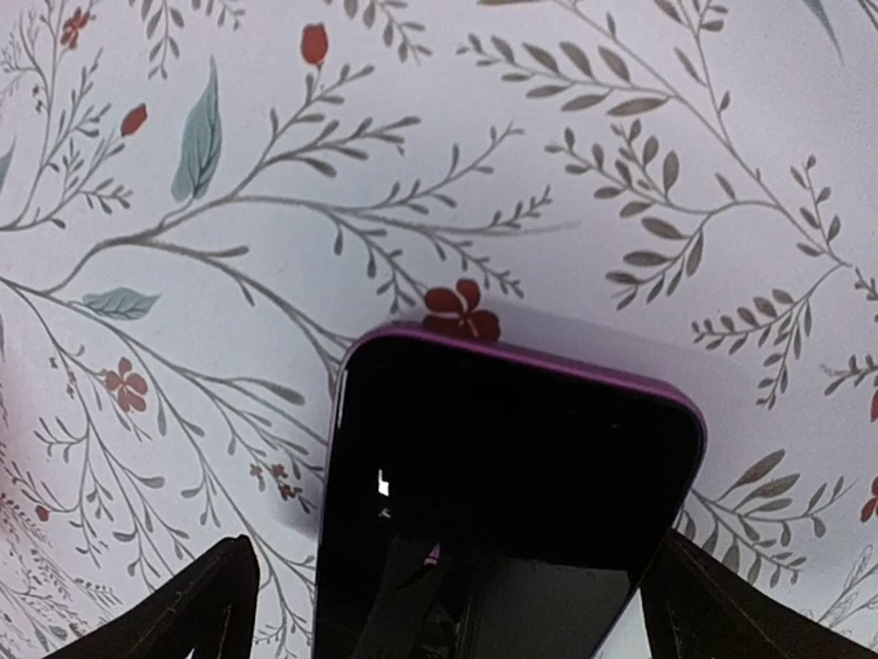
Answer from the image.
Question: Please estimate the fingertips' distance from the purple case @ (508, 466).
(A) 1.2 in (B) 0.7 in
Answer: A

